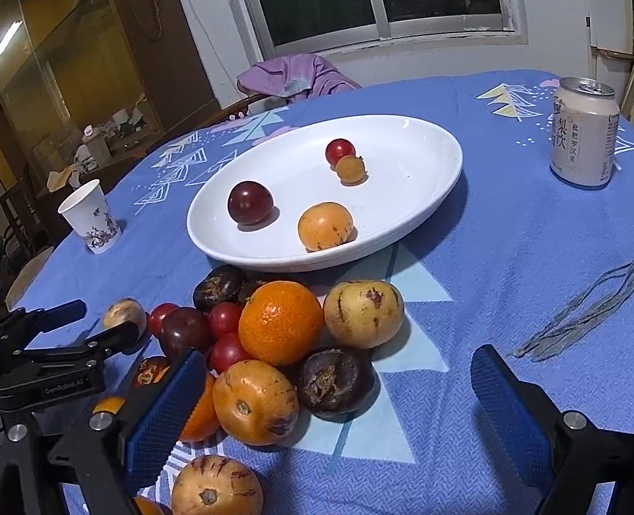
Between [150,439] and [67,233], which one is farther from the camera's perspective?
[67,233]

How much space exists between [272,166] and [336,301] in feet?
0.845

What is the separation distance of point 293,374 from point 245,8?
1.585 metres

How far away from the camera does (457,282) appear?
8.14 inches

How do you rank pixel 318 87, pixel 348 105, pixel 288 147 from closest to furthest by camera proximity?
pixel 288 147 < pixel 348 105 < pixel 318 87

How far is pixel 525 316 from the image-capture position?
171 mm

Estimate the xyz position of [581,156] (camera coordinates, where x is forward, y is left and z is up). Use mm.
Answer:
(214, -221, 85)

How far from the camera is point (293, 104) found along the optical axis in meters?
0.587

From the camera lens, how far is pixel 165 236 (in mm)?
369

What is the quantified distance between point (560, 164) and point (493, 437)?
242 millimetres

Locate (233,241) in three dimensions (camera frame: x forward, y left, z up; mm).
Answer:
(296, 74, 14)

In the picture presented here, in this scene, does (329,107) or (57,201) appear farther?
(57,201)

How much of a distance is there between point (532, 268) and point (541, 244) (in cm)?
2.7

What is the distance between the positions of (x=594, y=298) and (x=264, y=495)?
0.220 metres

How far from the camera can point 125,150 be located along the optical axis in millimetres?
1178

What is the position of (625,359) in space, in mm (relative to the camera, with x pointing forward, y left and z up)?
(122, -167, -57)

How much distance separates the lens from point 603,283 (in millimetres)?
160

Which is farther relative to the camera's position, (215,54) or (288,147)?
(215,54)

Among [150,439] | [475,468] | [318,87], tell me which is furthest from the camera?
[318,87]

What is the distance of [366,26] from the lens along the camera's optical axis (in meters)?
1.200

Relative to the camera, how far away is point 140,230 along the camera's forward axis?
1.345 ft

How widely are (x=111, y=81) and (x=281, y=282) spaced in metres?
1.456

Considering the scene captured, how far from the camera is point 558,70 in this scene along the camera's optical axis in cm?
95.9
